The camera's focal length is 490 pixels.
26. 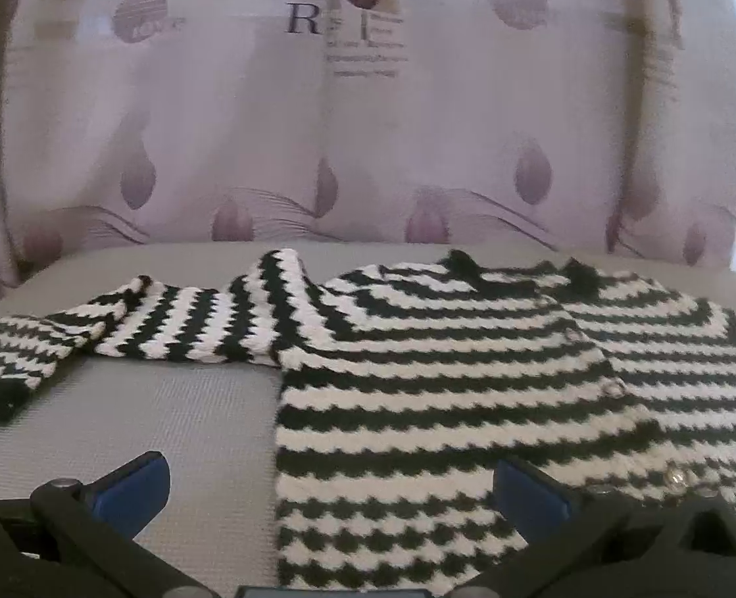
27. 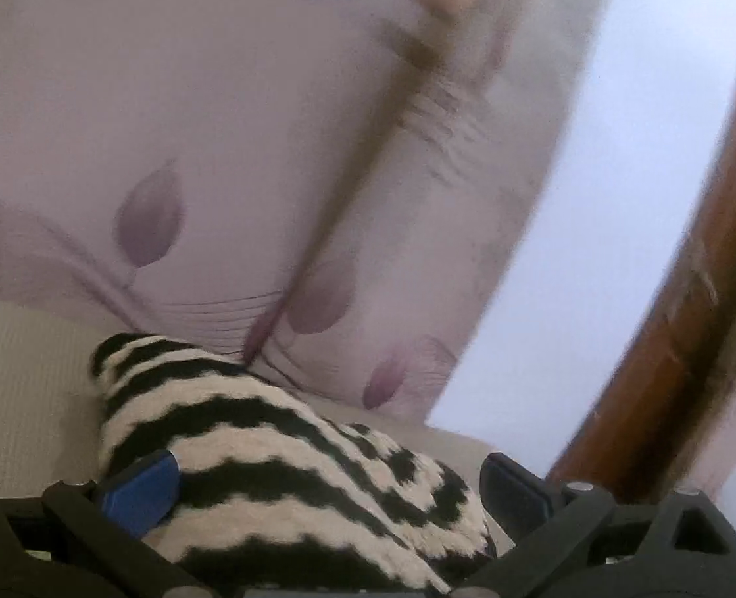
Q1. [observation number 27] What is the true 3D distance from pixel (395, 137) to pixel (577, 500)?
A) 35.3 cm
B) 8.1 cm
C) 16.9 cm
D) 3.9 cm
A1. A

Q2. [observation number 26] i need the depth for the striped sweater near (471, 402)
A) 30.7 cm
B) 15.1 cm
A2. A

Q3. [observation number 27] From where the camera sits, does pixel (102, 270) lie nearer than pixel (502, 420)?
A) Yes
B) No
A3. A

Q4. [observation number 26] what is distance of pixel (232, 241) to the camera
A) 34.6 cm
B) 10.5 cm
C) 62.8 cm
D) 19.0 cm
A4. C

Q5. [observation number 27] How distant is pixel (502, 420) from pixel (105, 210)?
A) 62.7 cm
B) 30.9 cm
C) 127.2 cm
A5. A

